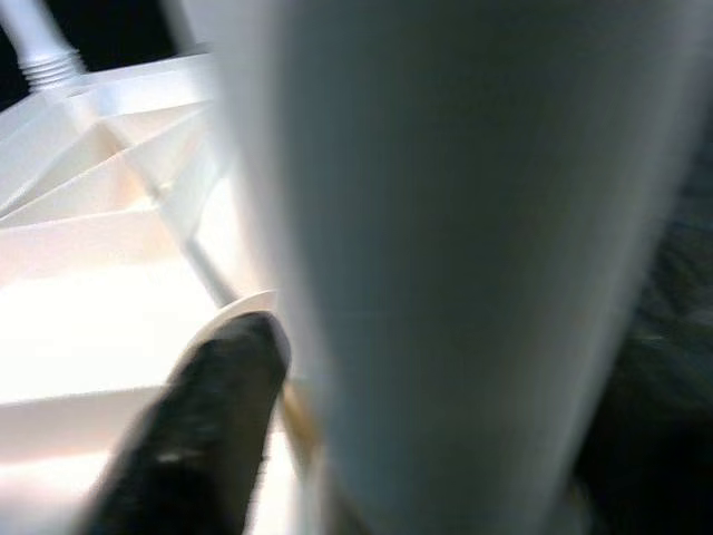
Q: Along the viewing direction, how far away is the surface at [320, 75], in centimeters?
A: 6.8
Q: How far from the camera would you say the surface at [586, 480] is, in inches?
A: 2.6
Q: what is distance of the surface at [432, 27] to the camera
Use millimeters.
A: 66
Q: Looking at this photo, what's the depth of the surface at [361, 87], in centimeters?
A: 6.4
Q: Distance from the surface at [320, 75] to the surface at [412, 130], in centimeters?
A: 1.7
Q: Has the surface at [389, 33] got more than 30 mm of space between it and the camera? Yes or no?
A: yes
